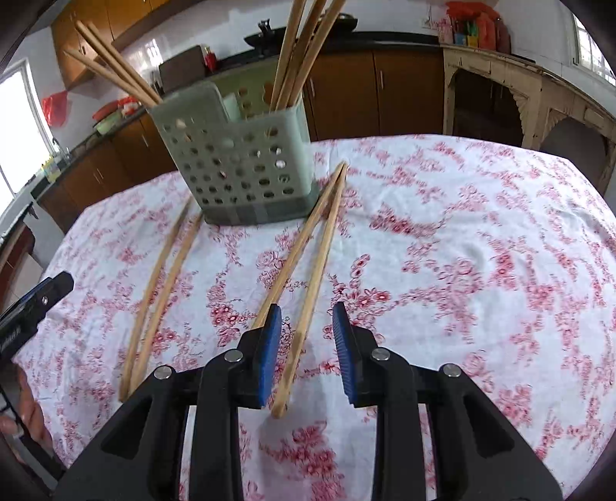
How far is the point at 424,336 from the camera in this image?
0.13 metres

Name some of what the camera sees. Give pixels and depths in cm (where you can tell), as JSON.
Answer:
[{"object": "pale green perforated utensil holder", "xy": [246, 170], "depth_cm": 19.0}, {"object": "worn pale wooden side table", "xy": [539, 89]}]

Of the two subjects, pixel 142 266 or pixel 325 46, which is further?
pixel 325 46

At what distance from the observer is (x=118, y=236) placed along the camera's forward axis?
28.8 centimetres

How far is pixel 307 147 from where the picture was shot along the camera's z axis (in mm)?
203

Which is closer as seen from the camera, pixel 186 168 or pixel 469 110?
pixel 186 168

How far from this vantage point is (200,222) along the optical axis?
0.26 m

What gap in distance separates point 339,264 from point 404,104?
4.478ft

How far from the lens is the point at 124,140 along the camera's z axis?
1.24m

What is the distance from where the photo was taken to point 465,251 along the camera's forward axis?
0.17 meters

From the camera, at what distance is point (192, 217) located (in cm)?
26.7

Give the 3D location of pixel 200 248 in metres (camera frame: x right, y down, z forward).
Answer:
(-0.110, -0.002, 0.227)

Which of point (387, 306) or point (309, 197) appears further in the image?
point (309, 197)

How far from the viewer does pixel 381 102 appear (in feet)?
3.65

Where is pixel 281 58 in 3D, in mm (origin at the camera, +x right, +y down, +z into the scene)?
(-17, -124, 115)

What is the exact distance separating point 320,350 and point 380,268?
2.99 inches

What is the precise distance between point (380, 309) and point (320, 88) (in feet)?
4.30

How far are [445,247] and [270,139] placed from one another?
167 mm
